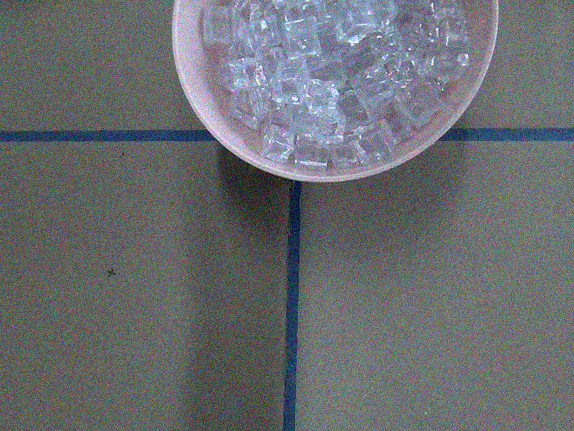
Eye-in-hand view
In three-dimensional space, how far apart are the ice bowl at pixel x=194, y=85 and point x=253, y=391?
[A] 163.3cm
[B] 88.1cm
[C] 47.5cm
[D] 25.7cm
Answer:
D
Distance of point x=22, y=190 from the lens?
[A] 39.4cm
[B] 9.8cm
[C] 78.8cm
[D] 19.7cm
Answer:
A
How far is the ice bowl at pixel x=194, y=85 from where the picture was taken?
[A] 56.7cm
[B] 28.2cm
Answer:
B
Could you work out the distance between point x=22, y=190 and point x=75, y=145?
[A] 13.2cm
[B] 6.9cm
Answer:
B
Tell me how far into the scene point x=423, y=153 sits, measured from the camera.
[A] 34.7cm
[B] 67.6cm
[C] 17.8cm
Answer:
A
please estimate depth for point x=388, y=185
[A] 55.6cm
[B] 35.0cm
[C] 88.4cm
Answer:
B
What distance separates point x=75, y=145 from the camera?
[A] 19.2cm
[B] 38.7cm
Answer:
B
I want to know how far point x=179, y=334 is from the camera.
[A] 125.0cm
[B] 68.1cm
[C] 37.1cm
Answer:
C
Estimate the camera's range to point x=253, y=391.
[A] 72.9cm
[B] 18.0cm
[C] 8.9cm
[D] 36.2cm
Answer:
D
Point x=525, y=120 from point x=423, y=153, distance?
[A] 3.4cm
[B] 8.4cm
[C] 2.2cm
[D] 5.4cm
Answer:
B
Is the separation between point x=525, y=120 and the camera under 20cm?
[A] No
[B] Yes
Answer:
A
